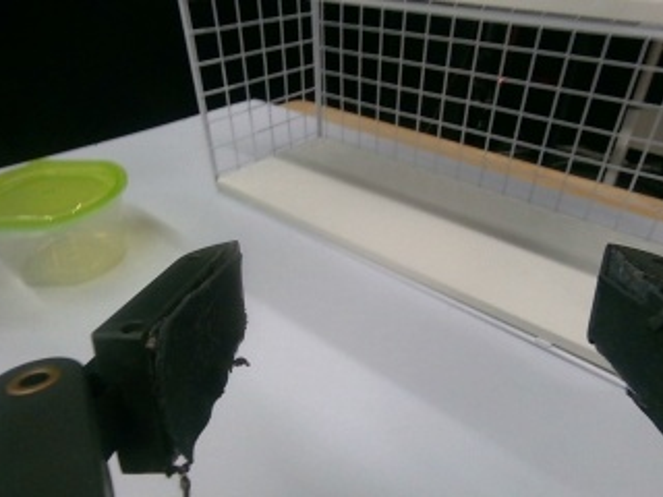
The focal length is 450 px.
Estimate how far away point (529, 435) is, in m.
0.239
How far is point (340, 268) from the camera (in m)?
0.357
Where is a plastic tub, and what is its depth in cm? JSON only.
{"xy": [42, 210], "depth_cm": 31.3}
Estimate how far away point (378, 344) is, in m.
0.290
